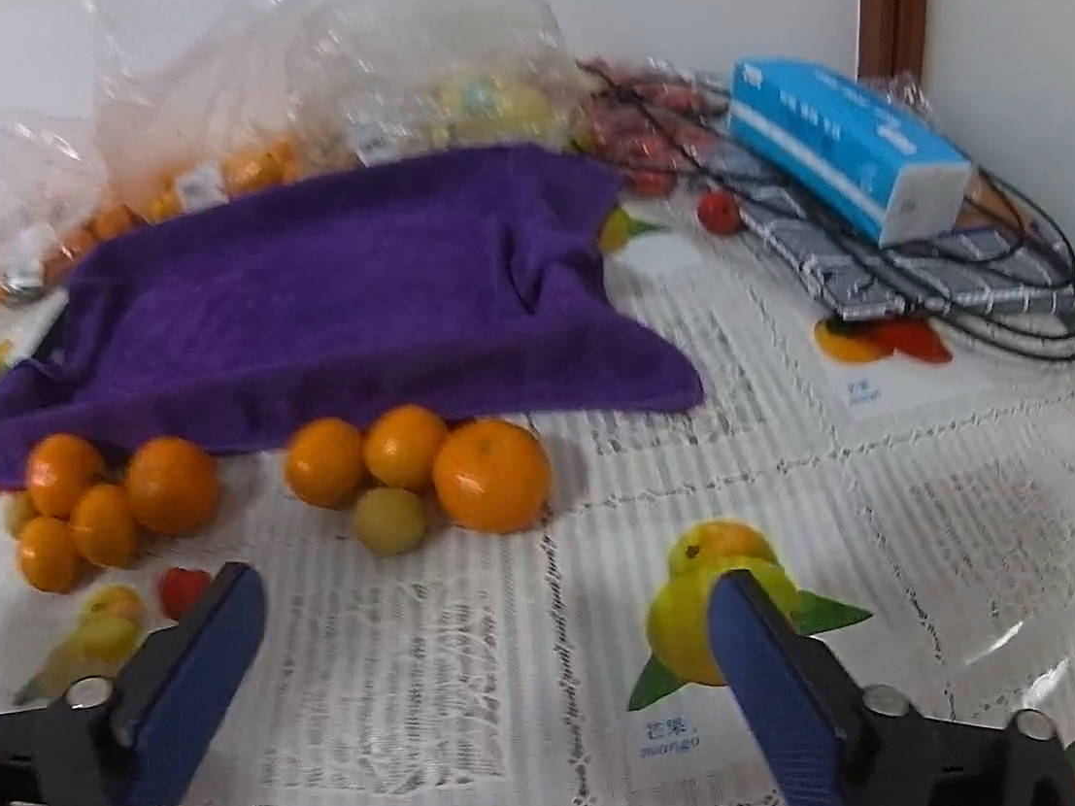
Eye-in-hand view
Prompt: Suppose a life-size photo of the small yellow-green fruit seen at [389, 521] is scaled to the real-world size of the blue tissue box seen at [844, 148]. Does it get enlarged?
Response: yes

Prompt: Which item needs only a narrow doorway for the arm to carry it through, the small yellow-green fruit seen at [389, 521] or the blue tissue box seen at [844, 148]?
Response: the small yellow-green fruit

